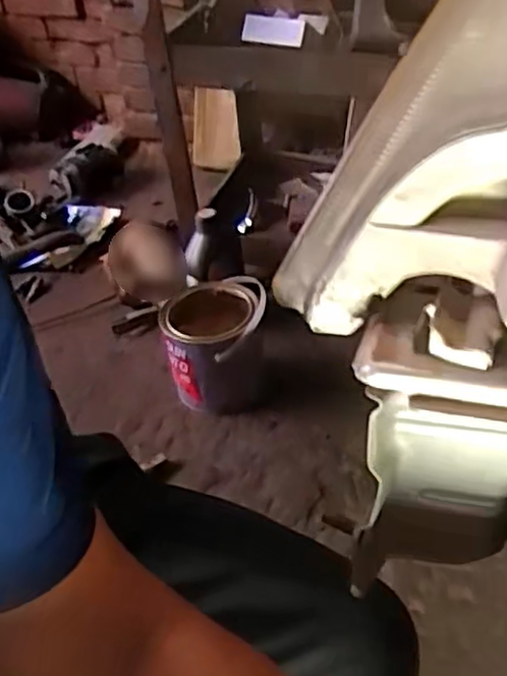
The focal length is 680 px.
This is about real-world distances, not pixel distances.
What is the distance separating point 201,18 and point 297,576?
994 mm

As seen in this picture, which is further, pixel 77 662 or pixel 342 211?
pixel 77 662

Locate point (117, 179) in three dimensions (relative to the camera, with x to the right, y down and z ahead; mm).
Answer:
(-329, -372, 1773)

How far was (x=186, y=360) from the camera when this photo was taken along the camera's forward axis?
109.7 centimetres

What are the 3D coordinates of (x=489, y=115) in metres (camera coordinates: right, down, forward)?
(0.062, -0.056, 0.188)

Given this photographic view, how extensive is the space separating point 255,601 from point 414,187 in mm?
393

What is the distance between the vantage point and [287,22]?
110.8 cm

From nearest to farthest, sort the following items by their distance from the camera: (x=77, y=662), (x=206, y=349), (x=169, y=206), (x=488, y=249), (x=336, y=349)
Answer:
(x=488, y=249)
(x=77, y=662)
(x=206, y=349)
(x=336, y=349)
(x=169, y=206)

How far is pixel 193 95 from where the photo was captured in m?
1.81

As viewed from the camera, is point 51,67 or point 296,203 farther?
point 51,67

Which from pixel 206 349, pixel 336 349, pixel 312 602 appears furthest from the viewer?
pixel 336 349

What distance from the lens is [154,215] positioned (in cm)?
173.6

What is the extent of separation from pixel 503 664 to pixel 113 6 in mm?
1731

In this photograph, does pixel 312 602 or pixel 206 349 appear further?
pixel 206 349

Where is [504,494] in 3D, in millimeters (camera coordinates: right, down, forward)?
(119, 75, 312)

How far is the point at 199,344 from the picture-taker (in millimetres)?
1073

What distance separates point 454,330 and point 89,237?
1520 mm

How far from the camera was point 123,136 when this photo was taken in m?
1.96

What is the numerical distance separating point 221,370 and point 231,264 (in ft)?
0.77

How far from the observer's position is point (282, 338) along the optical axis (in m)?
1.28

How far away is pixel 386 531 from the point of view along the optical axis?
34.3cm

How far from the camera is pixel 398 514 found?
337 mm

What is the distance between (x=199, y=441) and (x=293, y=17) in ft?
2.18
